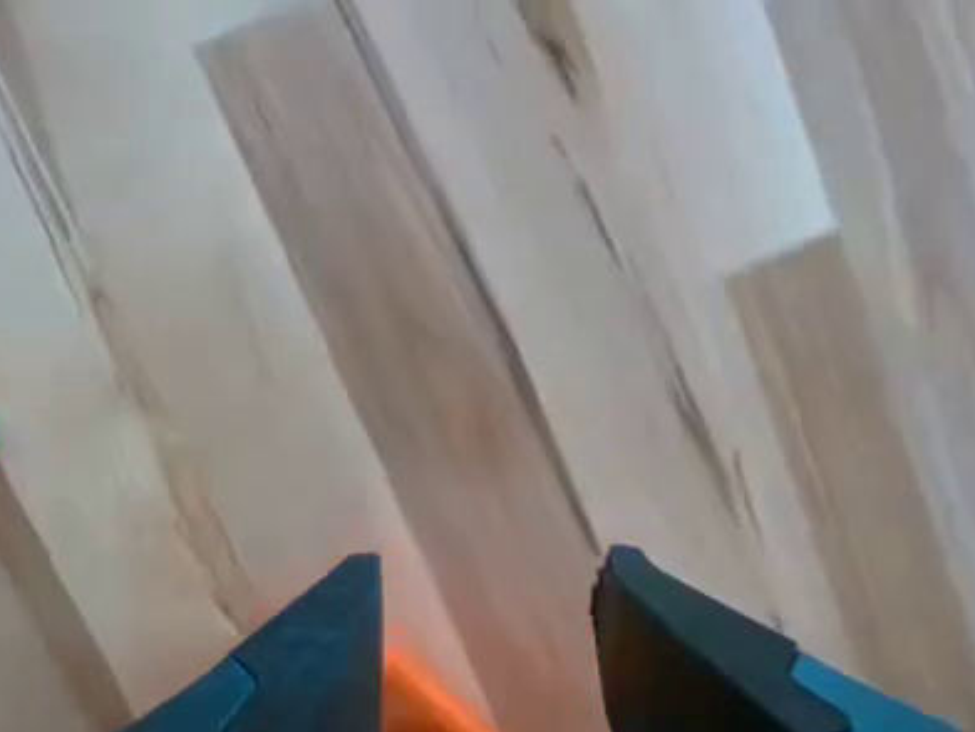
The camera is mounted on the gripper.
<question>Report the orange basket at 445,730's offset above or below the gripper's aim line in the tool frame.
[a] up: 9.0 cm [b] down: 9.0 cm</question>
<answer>b</answer>
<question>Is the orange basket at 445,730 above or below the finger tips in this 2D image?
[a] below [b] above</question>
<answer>a</answer>
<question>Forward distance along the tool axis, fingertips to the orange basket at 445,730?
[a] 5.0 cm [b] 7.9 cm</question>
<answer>b</answer>
